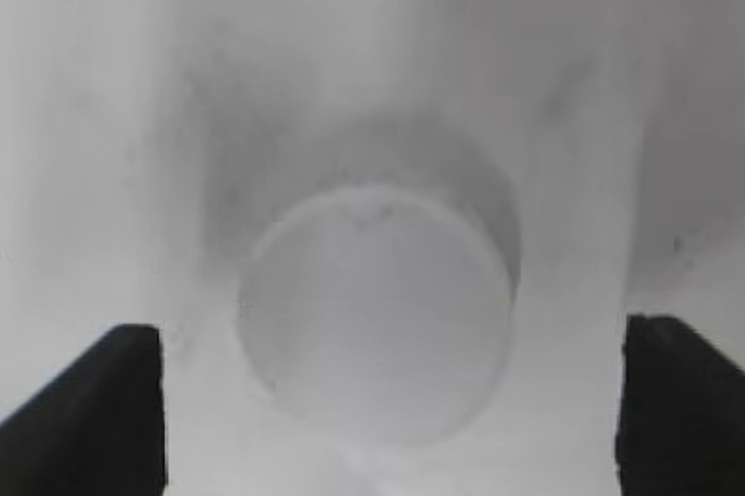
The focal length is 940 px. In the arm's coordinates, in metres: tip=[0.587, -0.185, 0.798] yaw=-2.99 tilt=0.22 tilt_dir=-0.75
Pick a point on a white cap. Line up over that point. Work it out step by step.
White cap: pixel (376, 311)
Where the gripper would land: (409, 329)
Offset right in the picture ≈ -0.005 m
Offset up in the picture ≈ 0.003 m
Picture right, in the arm's axes = (cos(yaw), sin(yaw)) = (cos(-2.99), sin(-2.99)) = (-0.989, -0.151)
Picture up, in the arm's axes = (-sin(yaw), cos(yaw)) = (0.151, -0.989)
Move = offset right × picture right + offset up × picture up = -0.005 × (-0.989, -0.151) + 0.003 × (0.151, -0.989) = (0.005, -0.002) m
New position = tip + move = (0.587, -0.185) + (0.005, -0.002) = (0.592, -0.187) m
Length of the move = √(0.005² + (-0.002)²) = 0.005 m
Lined up before moving (within 0.02 m)? 0.005 < 0.02, so yes
